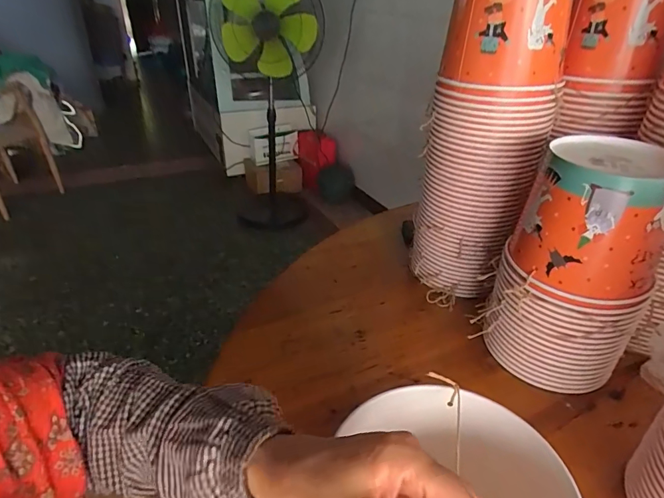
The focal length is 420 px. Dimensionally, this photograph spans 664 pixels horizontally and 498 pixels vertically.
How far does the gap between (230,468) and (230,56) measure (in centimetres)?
217.2

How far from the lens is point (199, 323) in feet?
5.824

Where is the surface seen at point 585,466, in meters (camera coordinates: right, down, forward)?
(0.260, 0.223, 0.422)

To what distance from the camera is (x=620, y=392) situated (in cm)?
49.3

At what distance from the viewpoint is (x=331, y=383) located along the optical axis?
1.751 feet

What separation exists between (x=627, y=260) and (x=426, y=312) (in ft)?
0.920

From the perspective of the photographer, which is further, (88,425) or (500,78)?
(500,78)

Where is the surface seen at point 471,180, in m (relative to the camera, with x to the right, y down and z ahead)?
(0.199, -0.096, 0.591)

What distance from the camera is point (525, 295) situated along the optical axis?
1.564 feet

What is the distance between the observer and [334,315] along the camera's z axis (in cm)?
62.1

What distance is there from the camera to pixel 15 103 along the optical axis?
2311 millimetres

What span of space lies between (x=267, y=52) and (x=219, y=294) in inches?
43.93

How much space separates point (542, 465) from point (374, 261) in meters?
0.474

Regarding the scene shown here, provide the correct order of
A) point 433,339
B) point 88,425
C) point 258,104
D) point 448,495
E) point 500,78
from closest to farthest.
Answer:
1. point 448,495
2. point 88,425
3. point 500,78
4. point 433,339
5. point 258,104

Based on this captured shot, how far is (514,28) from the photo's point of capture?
478 millimetres

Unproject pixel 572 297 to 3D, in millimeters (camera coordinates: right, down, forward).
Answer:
(260, 53, 445)

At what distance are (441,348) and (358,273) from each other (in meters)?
0.202

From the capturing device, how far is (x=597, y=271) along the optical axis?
0.421 meters

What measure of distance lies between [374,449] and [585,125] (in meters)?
0.535

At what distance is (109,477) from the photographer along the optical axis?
31.4cm

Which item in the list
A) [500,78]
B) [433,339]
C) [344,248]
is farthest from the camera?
[344,248]

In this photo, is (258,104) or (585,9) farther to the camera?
(258,104)

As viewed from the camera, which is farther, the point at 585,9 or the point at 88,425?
the point at 585,9
